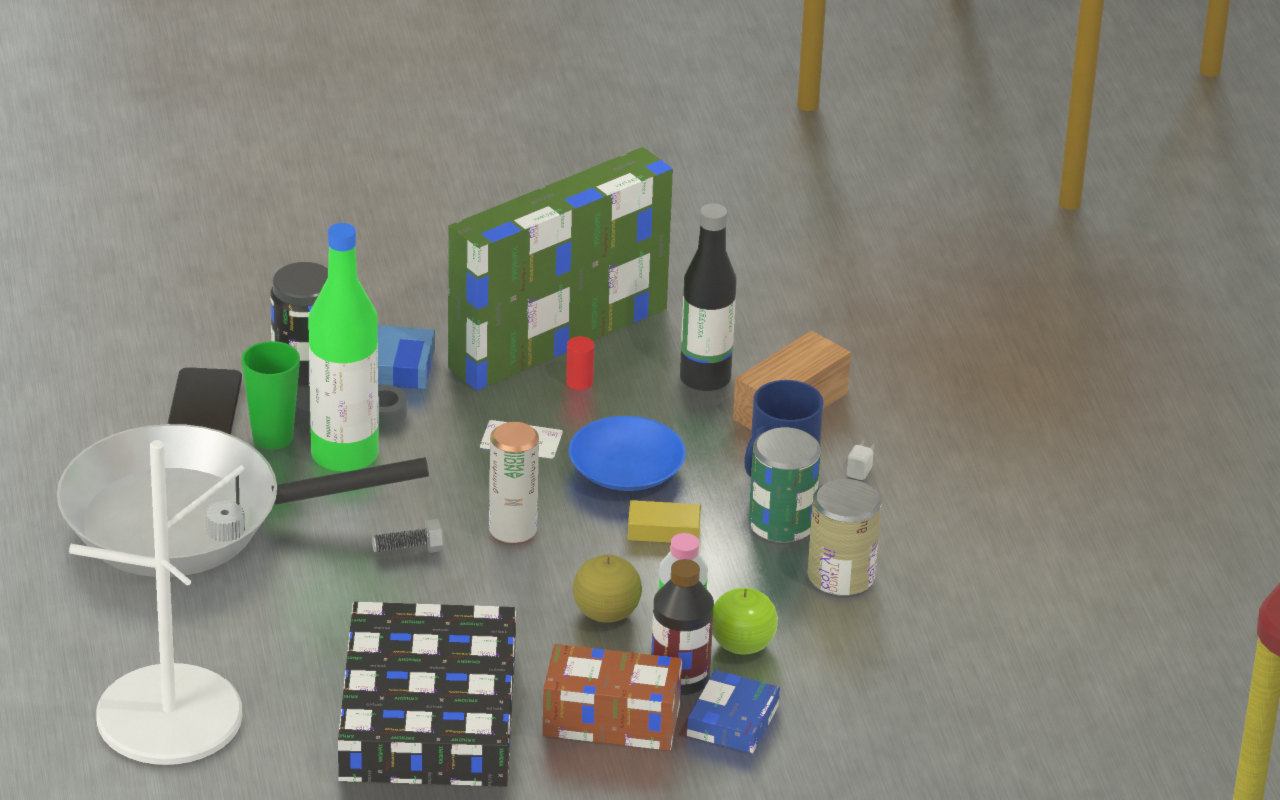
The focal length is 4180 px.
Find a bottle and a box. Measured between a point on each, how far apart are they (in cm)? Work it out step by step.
Bottle: at (685, 624), depth ~ 434.4 cm
Box: at (733, 711), depth ~ 434.2 cm
Offset in the image plane ~ 10.3 cm
Depth offset = 434.4 - 434.2 = 0.2 cm
Total distance = sqrt(offset in the image plane**2 + depth offset**2) = sqrt(10.3**2 + 0.2**2) = 10.3 cm
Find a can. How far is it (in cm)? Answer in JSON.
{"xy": [513, 482], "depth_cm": 454.1}
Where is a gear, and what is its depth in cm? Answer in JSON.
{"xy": [225, 521], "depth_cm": 426.3}
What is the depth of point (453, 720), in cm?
427.2
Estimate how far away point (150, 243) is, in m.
5.039
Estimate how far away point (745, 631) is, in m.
4.415
